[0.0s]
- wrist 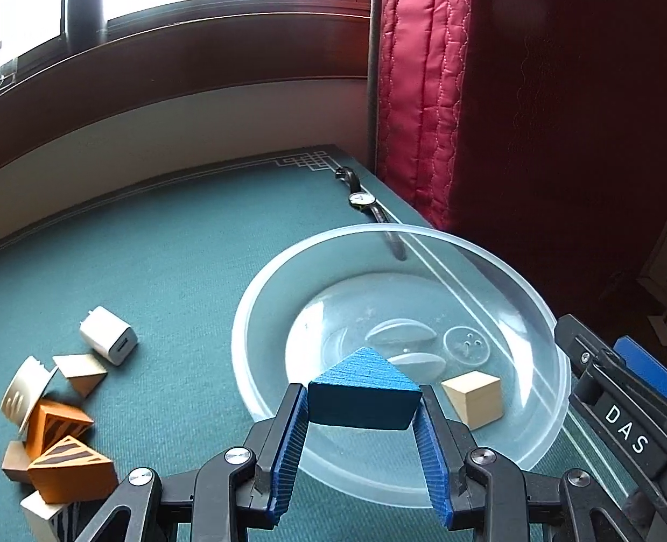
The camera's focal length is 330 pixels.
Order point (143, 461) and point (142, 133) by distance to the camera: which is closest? Point (143, 461)
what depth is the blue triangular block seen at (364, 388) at 10.0 cm
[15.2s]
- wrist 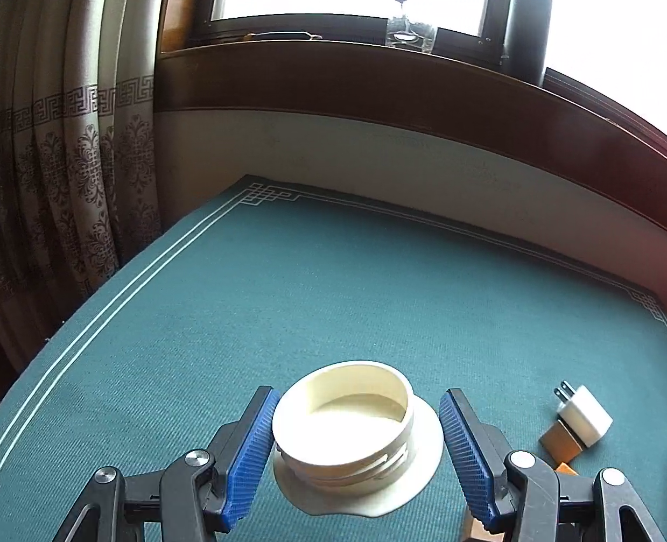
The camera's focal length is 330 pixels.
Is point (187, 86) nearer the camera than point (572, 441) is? No
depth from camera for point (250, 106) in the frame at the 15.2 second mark 45.4 cm
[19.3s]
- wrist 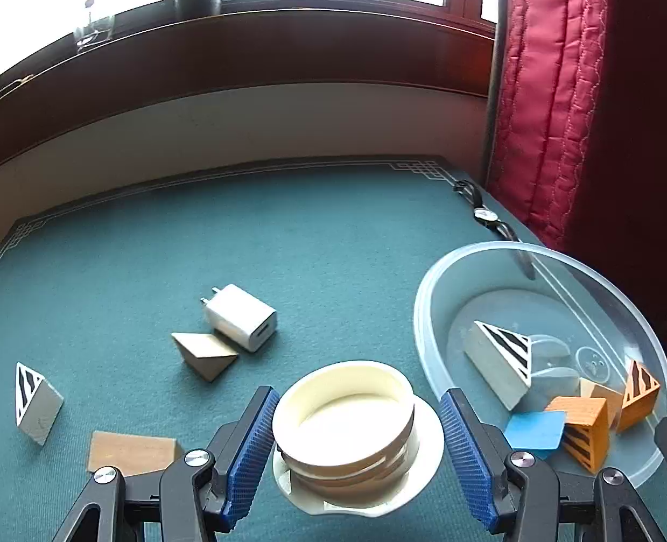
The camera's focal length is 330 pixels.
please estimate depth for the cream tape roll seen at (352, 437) 9.9 cm
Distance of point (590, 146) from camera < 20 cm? No
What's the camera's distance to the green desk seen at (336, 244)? 31.3 cm
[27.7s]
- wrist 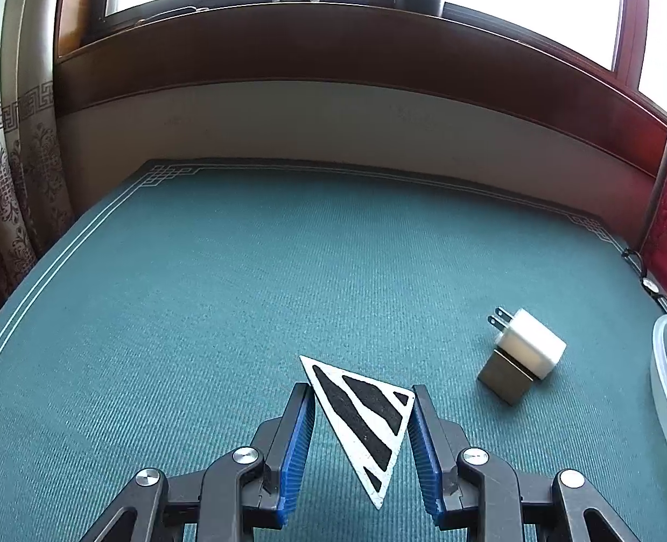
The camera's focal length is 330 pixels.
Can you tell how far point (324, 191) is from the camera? 37.3 cm
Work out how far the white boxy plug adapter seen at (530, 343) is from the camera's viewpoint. 18.2 cm
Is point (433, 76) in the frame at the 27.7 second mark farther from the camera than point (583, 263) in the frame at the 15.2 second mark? No
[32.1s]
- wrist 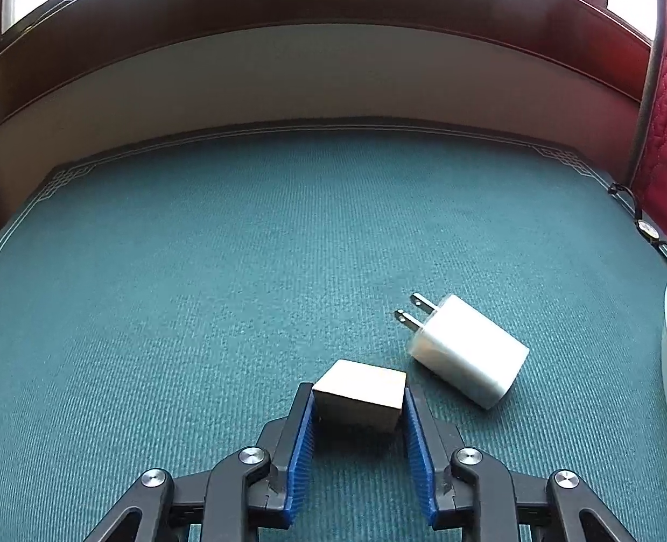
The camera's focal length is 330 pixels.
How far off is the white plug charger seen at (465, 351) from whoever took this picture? 11.8 cm
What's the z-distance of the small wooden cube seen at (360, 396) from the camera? 10.5 cm
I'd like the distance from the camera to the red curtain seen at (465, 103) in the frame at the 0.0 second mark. 28.4 cm
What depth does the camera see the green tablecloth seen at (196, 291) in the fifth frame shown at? 17.0 cm
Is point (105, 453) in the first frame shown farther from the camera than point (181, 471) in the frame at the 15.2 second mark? Yes
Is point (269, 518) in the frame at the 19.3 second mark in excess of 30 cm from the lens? No
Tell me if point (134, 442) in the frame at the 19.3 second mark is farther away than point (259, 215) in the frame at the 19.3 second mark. No
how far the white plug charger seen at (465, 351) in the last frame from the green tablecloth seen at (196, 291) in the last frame 13.8 cm
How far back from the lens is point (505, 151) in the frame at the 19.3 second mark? 39.8 cm
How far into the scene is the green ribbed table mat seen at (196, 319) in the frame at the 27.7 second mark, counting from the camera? 20.8 cm
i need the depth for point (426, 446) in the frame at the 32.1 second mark 7.9 cm
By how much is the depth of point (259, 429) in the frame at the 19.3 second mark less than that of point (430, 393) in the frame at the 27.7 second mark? 8.3 cm
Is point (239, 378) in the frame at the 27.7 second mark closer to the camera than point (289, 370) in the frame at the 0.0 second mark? Yes
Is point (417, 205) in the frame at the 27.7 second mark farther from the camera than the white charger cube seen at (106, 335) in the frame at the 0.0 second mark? Yes
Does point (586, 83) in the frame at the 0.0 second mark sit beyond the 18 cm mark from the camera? Yes
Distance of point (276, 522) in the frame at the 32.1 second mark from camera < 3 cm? No
